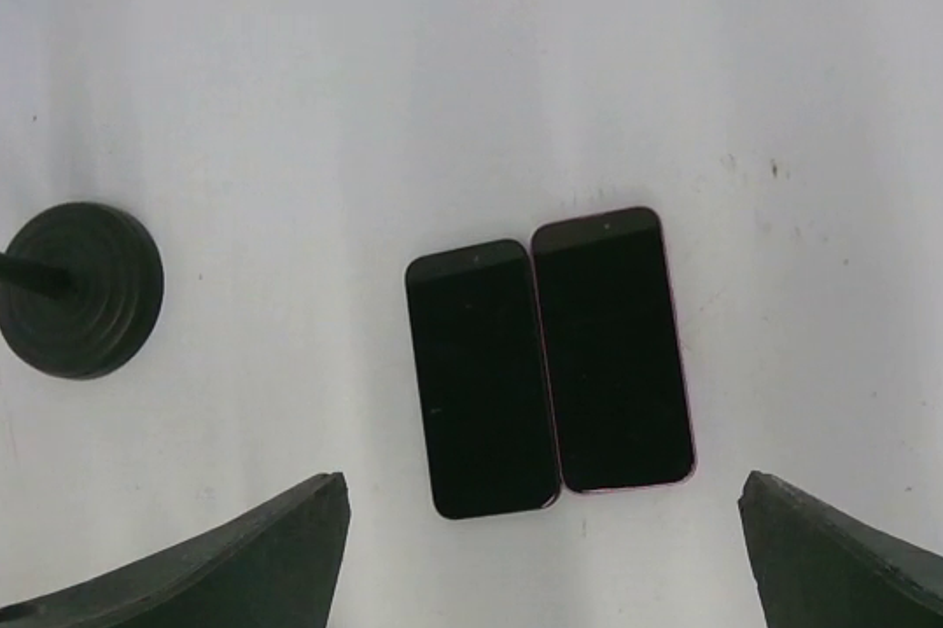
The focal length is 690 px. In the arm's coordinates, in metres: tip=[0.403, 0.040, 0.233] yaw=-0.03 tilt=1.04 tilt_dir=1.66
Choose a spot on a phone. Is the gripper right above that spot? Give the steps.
Phone: pixel (607, 319)
Spot straight below the gripper: (632, 497)
Offset right in the picture ~ -0.010 m
Offset up in the picture ~ 0.093 m
Picture right, in the arm's axes = (cos(yaw), sin(yaw)) = (cos(-0.03), sin(-0.03)) = (1.000, -0.030)
Picture up, in the arm's axes = (-sin(yaw), cos(yaw)) = (0.030, 1.000)
Move = offset right * picture right + offset up * picture up = -0.010 * (1.000, -0.030) + 0.093 * (0.030, 1.000) = (-0.007, 0.093) m
Target = tip + move = (0.403, 0.040) + (-0.007, 0.093) = (0.396, 0.133) m
Distance to move = sqrt((-0.007)**2 + 0.093**2) = 0.093 m
Lined up (within 0.02 m)? 0.093 >= 0.02, so no
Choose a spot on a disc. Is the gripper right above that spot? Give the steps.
Disc: pixel (83, 334)
Spot straight below the gripper: (632, 497)
Offset right in the picture ~ -0.329 m
Offset up in the picture ~ 0.099 m
Picture right, in the arm's axes = (cos(yaw), sin(yaw)) = (cos(-0.03), sin(-0.03)) = (1.000, -0.030)
Picture up, in the arm's axes = (-sin(yaw), cos(yaw)) = (0.030, 1.000)
Move = offset right * picture right + offset up * picture up = -0.329 * (1.000, -0.030) + 0.099 * (0.030, 1.000) = (-0.326, 0.109) m
Target = tip + move = (0.403, 0.040) + (-0.326, 0.109) = (0.077, 0.149) m
Distance to move = sqrt((-0.326)**2 + 0.109**2) = 0.344 m
Lined up (within 0.02 m)? 0.344 >= 0.02, so no
